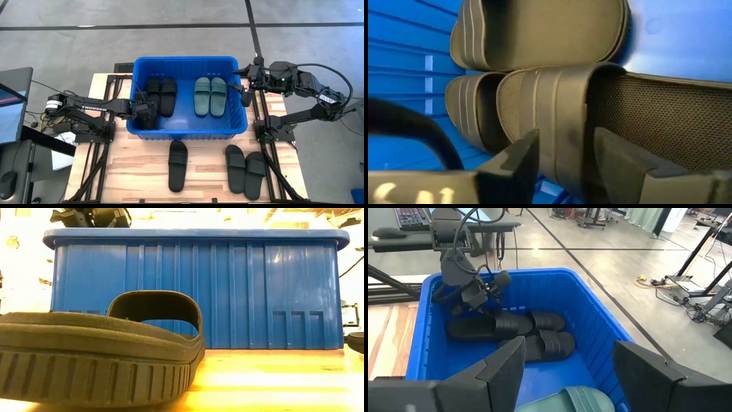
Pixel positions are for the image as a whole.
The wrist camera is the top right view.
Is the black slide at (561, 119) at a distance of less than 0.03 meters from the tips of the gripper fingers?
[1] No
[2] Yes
2
